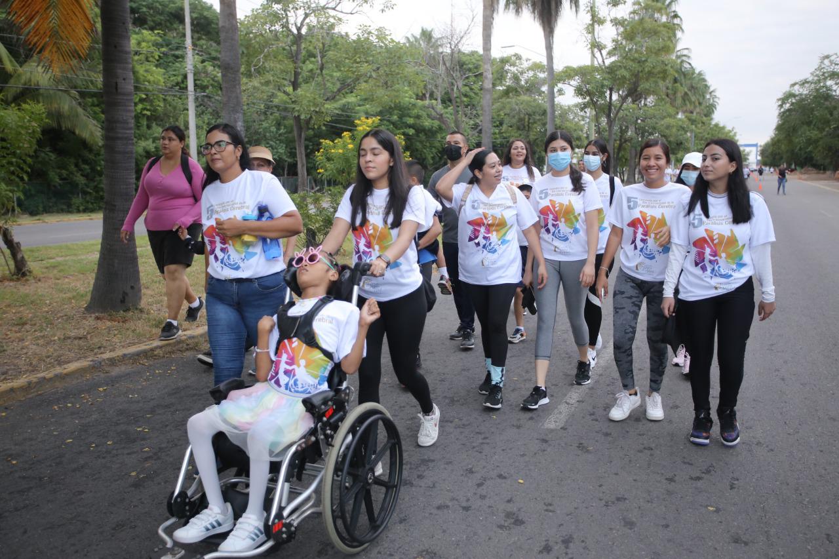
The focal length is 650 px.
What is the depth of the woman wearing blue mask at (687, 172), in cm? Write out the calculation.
Edge pixels: (696, 151), (684, 185)
True size ≈ 28.3 cm
Size in the image = √((696 - 684)² + (185 - 151)²) = 36 px
Distance from the camera = focal length × true size / size in the image = 650 × 28.3 / 36 = 511.0 cm
